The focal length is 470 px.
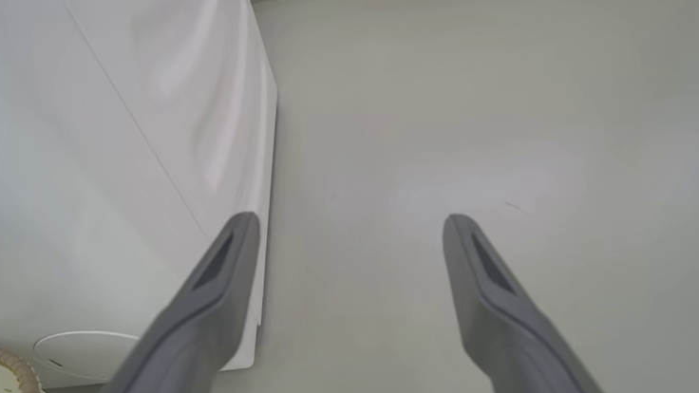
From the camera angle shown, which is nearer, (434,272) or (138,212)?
(138,212)

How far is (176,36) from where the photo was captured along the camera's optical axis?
34.2 centimetres

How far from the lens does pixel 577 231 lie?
497 millimetres

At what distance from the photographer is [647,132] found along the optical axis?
0.573 m

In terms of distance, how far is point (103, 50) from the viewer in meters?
0.238

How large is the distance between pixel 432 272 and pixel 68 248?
0.337 m

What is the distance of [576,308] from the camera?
44.2cm

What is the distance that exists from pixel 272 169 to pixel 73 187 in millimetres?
396

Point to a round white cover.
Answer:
(82, 356)

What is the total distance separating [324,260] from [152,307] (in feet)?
0.735

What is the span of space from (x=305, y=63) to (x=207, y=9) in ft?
1.231

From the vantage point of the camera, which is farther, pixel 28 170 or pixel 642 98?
pixel 642 98

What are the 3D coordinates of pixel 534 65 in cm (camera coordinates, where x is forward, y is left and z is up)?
(69.2, -27.2, 19.5)

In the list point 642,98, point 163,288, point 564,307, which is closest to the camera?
point 163,288

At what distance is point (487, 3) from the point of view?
0.832 metres

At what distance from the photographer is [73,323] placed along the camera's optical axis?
1.093ft

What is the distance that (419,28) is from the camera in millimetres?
810

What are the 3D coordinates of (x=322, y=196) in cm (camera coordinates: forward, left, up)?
(58.1, 3.5, 0.0)
